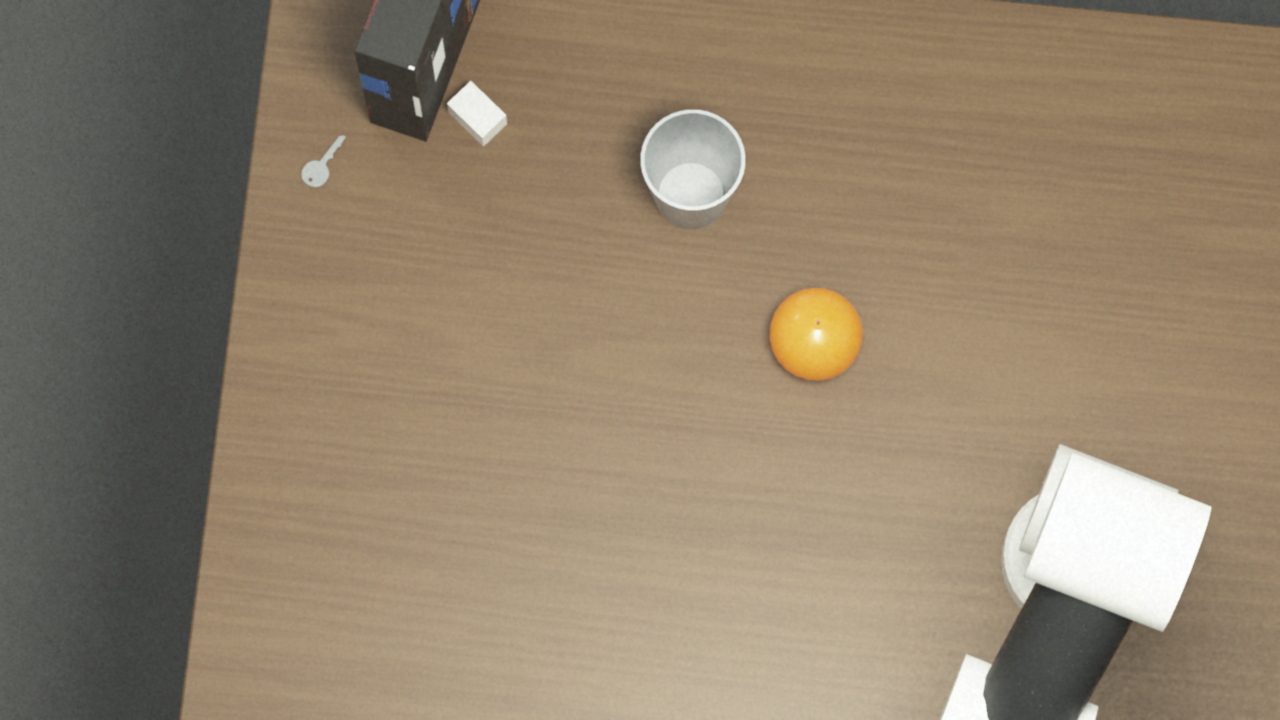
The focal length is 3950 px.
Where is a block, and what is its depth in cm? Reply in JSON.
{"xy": [477, 113], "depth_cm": 354.8}
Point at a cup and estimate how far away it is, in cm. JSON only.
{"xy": [692, 167], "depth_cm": 356.1}
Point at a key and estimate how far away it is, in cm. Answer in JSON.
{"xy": [320, 167], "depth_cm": 356.1}
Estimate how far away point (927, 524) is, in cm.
348.9
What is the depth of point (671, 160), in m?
3.542
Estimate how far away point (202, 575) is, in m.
3.476
